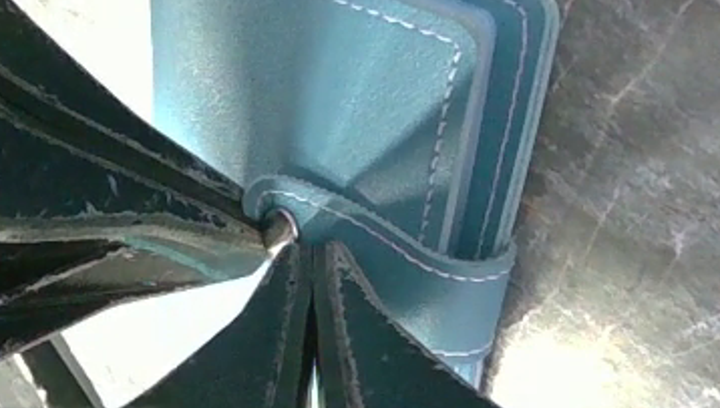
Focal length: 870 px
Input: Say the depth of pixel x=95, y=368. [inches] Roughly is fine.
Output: 10 inches
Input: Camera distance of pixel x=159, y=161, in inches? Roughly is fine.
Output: 5 inches
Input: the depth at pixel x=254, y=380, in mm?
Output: 87 millimeters
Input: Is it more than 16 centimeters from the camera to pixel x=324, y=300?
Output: no
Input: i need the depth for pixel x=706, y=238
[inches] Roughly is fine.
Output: 5 inches
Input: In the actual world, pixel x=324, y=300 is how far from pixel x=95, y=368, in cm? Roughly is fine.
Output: 17 centimeters
